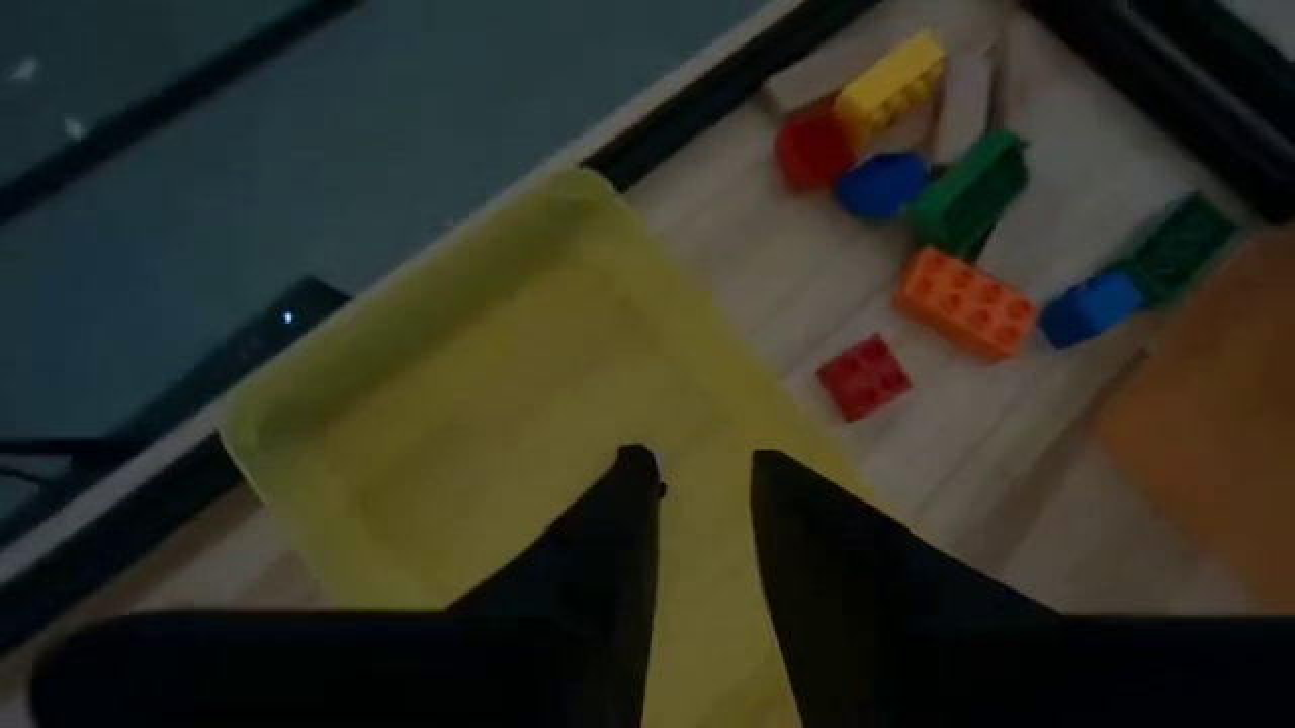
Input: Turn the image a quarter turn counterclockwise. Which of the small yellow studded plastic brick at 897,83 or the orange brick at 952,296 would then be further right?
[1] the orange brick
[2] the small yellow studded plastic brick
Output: [1] the orange brick
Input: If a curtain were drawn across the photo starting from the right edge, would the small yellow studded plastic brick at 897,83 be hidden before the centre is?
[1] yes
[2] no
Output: [1] yes
